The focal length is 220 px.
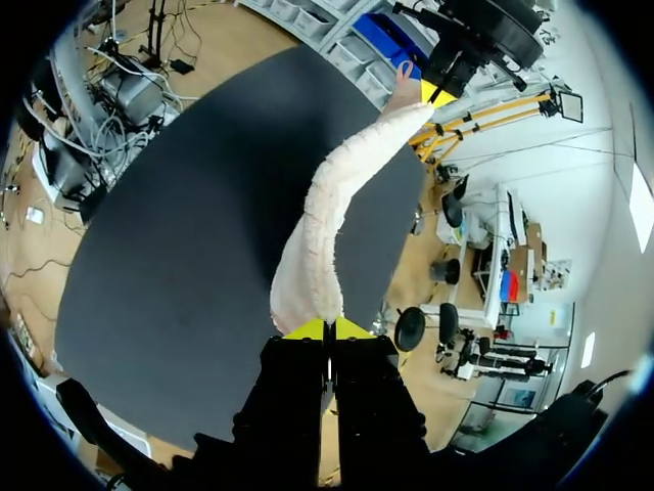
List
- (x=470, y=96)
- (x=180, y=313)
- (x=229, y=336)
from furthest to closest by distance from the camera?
(x=470, y=96), (x=229, y=336), (x=180, y=313)

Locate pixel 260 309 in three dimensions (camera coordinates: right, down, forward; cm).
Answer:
(-14.1, 13.0, 39.2)

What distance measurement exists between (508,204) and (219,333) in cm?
243.8

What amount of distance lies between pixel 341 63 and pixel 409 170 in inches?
53.30

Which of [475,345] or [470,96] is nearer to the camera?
[470,96]

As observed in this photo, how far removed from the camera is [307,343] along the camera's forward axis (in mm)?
86

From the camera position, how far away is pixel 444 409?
7.394 ft

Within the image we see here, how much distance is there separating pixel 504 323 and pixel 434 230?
372.6 centimetres

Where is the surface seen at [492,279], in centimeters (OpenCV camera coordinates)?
(134.1, 30.6, 142.5)

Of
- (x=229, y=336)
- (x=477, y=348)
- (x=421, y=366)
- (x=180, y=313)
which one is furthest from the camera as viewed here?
(x=477, y=348)

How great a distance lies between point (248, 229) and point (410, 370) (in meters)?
2.127

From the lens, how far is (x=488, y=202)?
206.1cm

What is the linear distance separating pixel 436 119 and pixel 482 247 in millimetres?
1884

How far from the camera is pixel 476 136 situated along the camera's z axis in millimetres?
1654

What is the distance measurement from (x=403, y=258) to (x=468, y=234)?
127.0 cm

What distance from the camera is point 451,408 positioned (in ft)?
7.874

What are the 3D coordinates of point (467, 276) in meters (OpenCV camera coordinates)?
(1.908, 0.471, 2.582)

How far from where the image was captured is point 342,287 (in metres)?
0.501

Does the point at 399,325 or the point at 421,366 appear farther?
the point at 421,366

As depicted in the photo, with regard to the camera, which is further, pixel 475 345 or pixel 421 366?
pixel 475 345

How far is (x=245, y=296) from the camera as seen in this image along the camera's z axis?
0.379 metres

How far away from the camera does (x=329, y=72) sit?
0.540 meters

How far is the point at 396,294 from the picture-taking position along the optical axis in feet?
5.575
